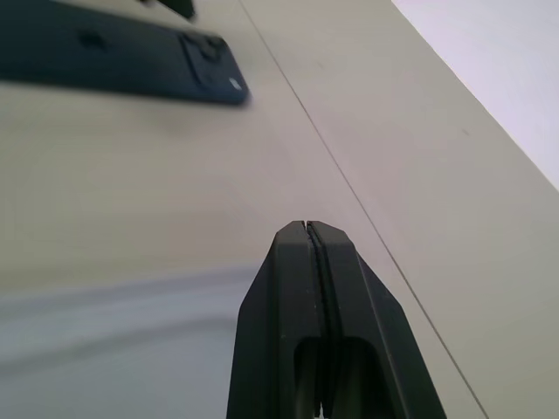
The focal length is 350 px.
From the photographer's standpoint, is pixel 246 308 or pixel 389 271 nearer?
pixel 246 308

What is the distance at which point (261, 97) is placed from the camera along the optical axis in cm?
27.9

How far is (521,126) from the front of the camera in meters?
0.501

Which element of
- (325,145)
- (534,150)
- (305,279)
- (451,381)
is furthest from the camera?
(534,150)

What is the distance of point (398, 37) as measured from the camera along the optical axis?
523 mm

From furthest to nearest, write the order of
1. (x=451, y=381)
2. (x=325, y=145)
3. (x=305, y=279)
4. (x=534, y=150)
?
(x=534, y=150) → (x=325, y=145) → (x=451, y=381) → (x=305, y=279)

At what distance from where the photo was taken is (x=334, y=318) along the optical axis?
0.201ft

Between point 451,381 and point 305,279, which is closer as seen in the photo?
point 305,279

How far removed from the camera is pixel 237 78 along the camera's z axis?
0.869ft

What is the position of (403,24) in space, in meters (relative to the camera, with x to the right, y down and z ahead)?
(0.217, -0.312, 0.572)

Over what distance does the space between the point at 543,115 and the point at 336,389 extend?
0.607 metres

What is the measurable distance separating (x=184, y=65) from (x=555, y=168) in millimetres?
519

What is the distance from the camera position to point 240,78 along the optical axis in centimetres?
26.7

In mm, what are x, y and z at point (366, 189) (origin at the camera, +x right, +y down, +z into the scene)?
(72, -15, 270)

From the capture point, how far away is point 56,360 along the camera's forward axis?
0.406 feet

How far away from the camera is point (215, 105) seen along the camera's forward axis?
247 millimetres

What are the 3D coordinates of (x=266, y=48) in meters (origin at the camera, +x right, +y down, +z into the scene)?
(-0.008, -0.154, 0.328)

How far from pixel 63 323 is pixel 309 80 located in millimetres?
283

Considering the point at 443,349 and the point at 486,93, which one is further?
the point at 486,93

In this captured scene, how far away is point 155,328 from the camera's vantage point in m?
0.144

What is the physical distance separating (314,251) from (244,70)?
0.824ft

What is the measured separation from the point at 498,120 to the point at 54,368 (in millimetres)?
586

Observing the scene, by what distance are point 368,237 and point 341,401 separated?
18.6 centimetres
